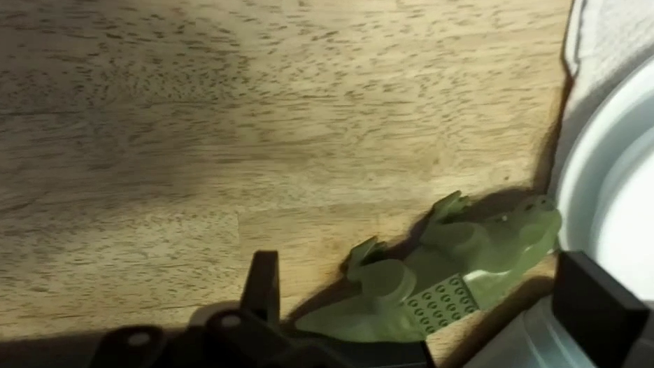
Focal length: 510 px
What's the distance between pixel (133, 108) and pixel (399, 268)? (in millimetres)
About 161 mm.
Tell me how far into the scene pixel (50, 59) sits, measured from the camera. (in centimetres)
About 23.0 cm.
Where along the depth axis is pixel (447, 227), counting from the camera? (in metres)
About 0.289 m.
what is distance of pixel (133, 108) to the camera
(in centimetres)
About 24.7 cm.
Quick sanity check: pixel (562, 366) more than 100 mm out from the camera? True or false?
True.
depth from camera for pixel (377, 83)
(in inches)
About 10.4 in.
